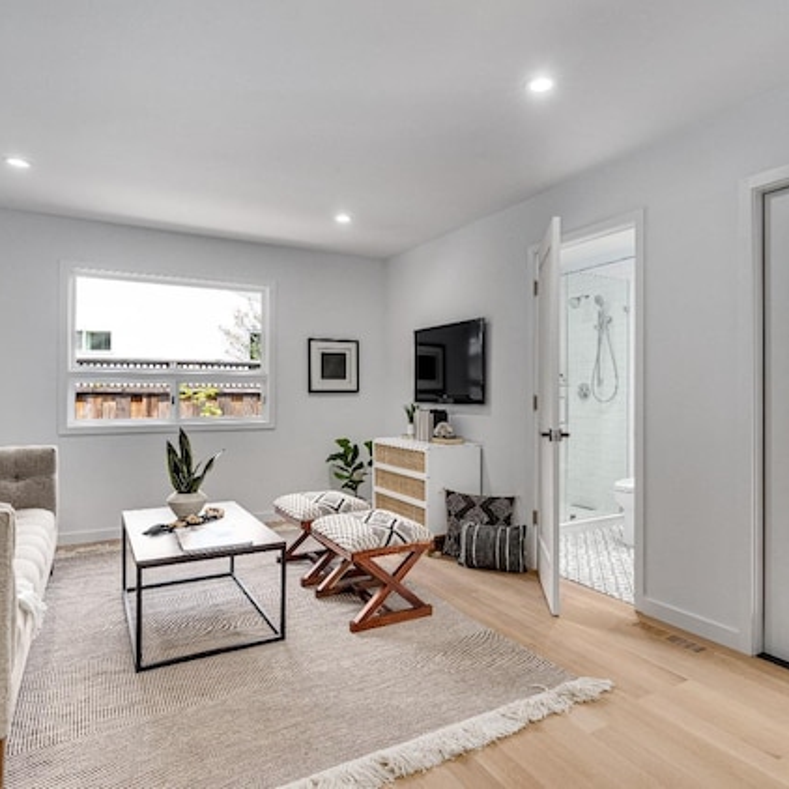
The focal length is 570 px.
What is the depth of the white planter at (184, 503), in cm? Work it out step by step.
Opposite edges: (167, 502), (206, 502)
Real size: about 19.8 cm
Apparent size = 206 - 167 = 39 px
Distance = focal length * real size / apparent size = 570 * 19.8 / 39 = 289.4 cm
